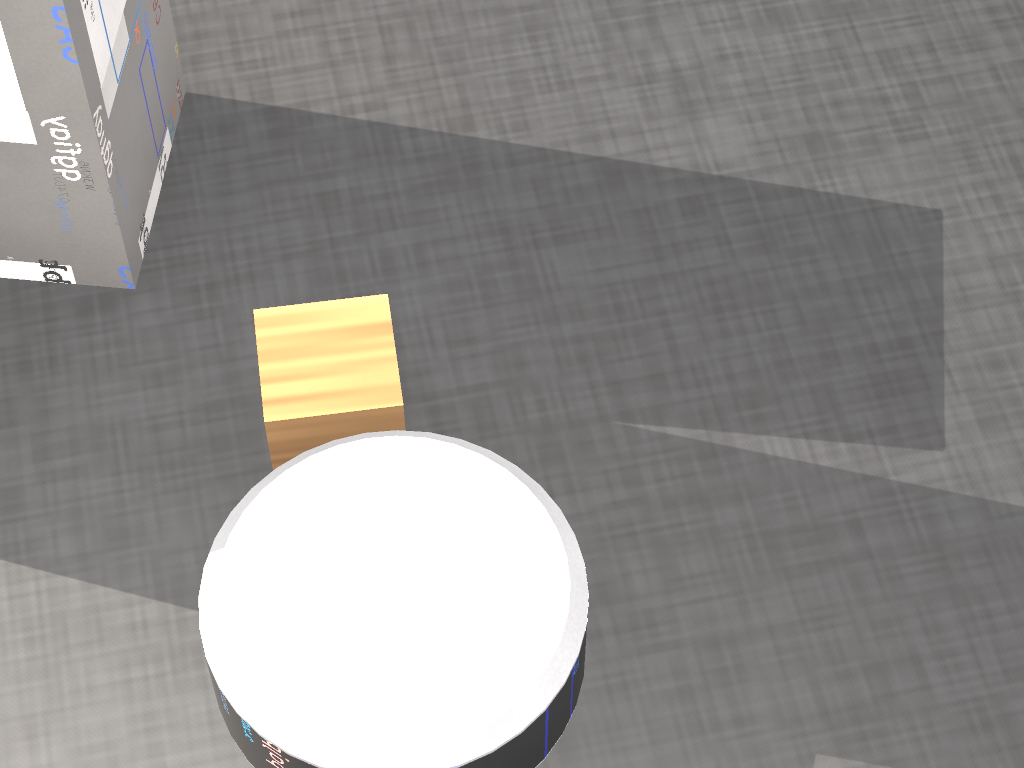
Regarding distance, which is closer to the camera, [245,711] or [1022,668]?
[245,711]

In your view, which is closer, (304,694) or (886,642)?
(304,694)

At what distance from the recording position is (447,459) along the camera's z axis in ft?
1.558

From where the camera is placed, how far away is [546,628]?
0.451 meters

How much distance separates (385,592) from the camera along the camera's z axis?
456 mm

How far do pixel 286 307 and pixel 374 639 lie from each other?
0.092 m

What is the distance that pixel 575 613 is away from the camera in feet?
1.493

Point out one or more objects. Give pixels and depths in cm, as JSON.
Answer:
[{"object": "cube", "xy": [327, 373], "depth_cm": 49.1}]

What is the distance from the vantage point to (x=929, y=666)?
1.592 feet

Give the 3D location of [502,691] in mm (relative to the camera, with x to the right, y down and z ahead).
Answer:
(-2, 65, 443)

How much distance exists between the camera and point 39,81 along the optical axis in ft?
1.572

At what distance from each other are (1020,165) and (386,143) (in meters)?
0.171

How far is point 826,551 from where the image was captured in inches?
19.76

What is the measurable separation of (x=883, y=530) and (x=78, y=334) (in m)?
0.207

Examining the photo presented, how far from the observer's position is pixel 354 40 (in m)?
0.593

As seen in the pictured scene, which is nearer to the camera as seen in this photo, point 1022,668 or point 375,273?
point 1022,668

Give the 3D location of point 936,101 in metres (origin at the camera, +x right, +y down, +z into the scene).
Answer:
(0.117, -0.078, 0.580)

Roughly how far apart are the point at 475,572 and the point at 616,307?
10.8 cm
